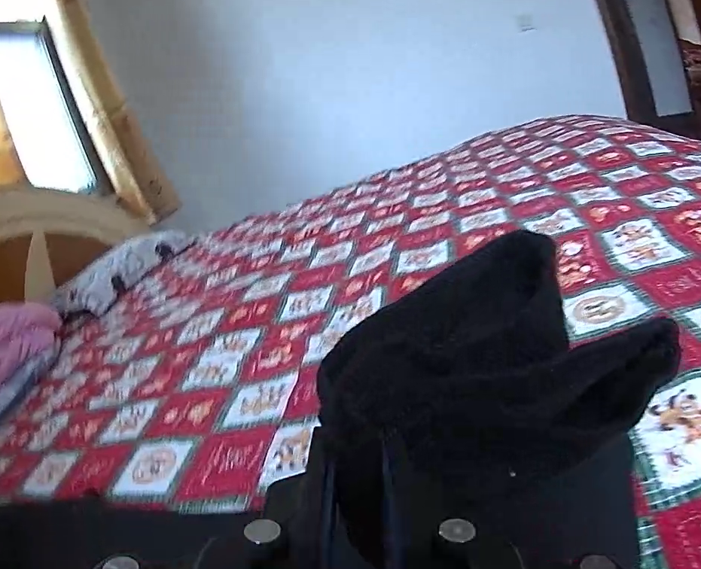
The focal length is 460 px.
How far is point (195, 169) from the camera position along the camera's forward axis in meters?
2.56

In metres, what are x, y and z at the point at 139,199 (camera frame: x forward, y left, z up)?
(1.925, 0.952, 0.400)

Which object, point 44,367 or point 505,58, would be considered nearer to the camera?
point 44,367

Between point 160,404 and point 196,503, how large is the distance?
226 millimetres

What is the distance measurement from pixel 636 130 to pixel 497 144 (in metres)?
0.51

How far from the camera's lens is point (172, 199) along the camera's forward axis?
205.6 centimetres

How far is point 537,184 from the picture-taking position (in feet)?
2.79

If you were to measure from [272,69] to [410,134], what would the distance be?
822mm

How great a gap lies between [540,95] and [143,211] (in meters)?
2.07

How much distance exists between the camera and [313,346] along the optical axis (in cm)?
56.8

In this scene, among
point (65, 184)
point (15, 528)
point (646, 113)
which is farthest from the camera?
point (646, 113)

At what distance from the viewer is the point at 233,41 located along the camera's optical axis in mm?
2241

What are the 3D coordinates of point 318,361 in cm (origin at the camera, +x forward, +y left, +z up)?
(52.5, 3.7, -8.8)

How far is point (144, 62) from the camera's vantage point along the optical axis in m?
2.31

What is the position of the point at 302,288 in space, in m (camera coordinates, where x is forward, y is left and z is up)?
(0.769, 0.080, -0.007)

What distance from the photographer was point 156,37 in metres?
2.25

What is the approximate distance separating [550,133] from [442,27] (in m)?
1.29

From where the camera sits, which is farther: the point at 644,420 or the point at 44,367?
the point at 44,367

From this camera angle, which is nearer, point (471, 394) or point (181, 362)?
point (471, 394)

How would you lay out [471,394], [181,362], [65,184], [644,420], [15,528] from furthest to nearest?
1. [65,184]
2. [181,362]
3. [15,528]
4. [644,420]
5. [471,394]

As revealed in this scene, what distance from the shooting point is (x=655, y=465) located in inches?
7.93

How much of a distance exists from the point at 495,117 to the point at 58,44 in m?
2.24

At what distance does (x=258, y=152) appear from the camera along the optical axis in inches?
97.92
